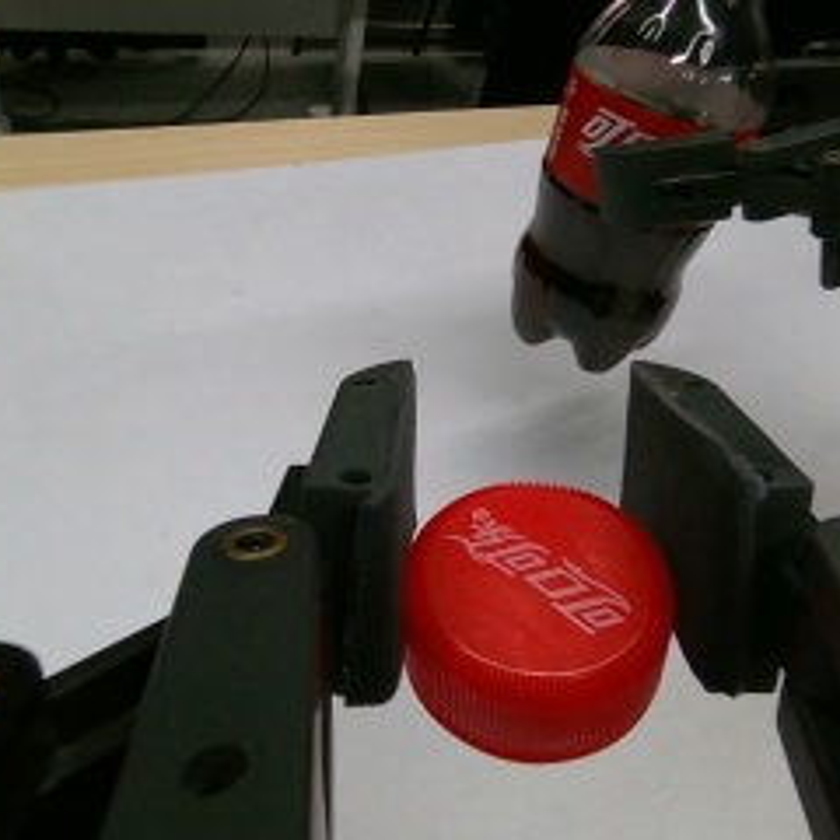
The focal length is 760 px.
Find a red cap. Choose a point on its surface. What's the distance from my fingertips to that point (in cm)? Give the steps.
Where the fingertips would meet: pixel (537, 434), depth ≈ 11.2 cm
Red cap: pixel (540, 621), depth ≈ 8.0 cm
Forward = object depth − fingertip depth = 8.0 − 11.2 = -3.2 cm
Right of the fingertips ≈ -0.2 cm
Down from the fingertips ≈ 1.9 cm
Total distance = √(forward² + right² + down²) = √((-3.2)² + (-0.2)² + 1.9²) = 3.7 cm
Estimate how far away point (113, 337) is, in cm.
31.5
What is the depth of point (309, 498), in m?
0.077
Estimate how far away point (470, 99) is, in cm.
218.2
